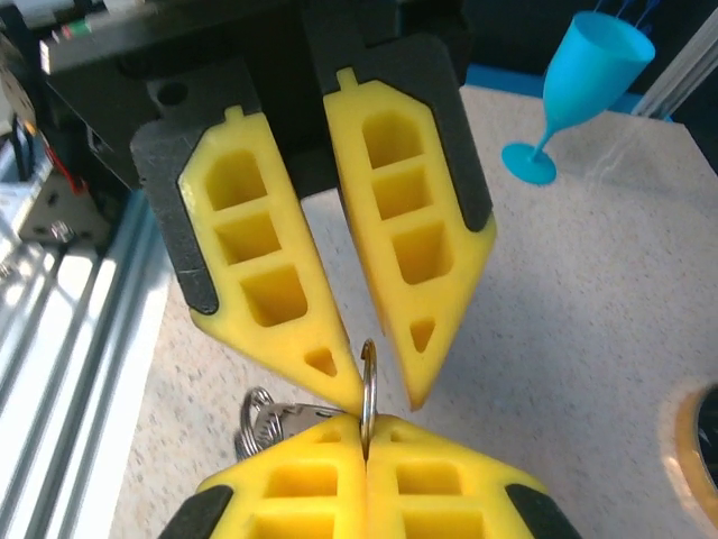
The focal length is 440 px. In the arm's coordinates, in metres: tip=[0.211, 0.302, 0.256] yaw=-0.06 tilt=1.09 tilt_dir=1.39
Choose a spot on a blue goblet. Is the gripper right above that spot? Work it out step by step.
Blue goblet: at (601, 55)
Spot straight below the gripper: (285, 535)
Gap right in the picture ≈ 0.240 m
Gap up in the picture ≈ 0.369 m
Picture right, in the arm's axes = (cos(yaw), sin(yaw)) = (cos(-0.06), sin(-0.06)) = (0.998, -0.060)
Picture up, in the arm's axes = (-sin(yaw), cos(yaw)) = (0.060, 0.998)
Move = gap right × picture right + gap up × picture up = 0.240 × (0.998, -0.060) + 0.369 × (0.060, 0.998) = (0.262, 0.354) m
Target = tip + move = (0.211, 0.302) + (0.262, 0.354) = (0.473, 0.656) m
Distance to move = √(0.262² + 0.354²) = 0.440 m
Lined up (within 0.02 m)? 0.440 ≥ 0.02, so no
